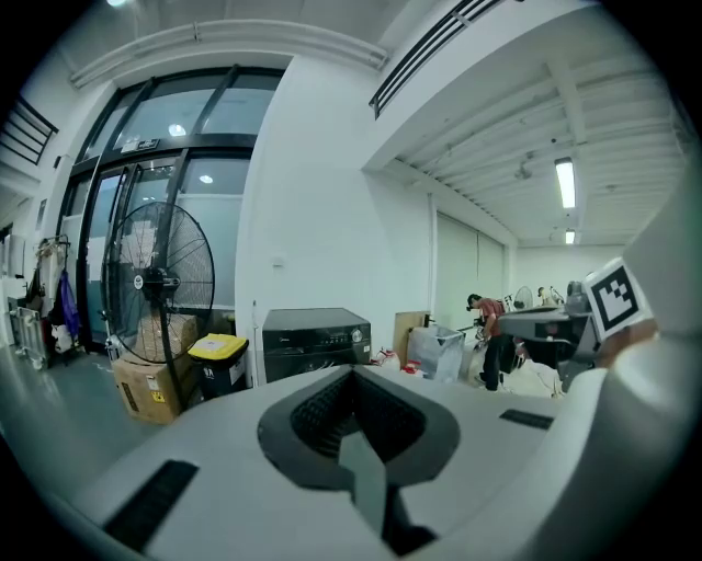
1. Pick the farther one: the machine at (317, 340) or the spot at (230, 175).
the spot at (230, 175)
